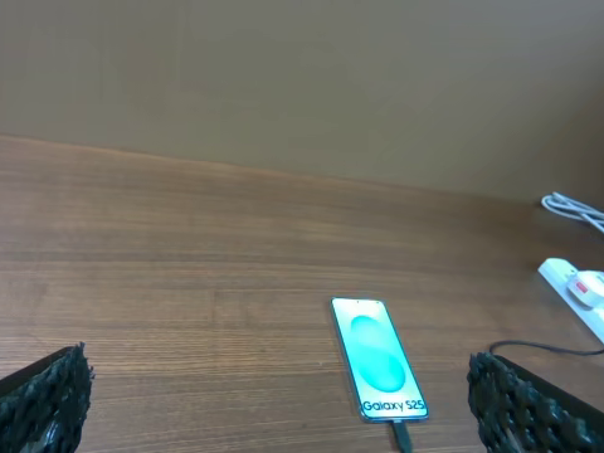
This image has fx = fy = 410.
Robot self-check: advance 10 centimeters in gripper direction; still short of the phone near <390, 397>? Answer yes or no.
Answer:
yes
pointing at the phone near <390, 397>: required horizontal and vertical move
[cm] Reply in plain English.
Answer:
9.9 centimeters right and 24.9 centimeters down in the end effector's frame.
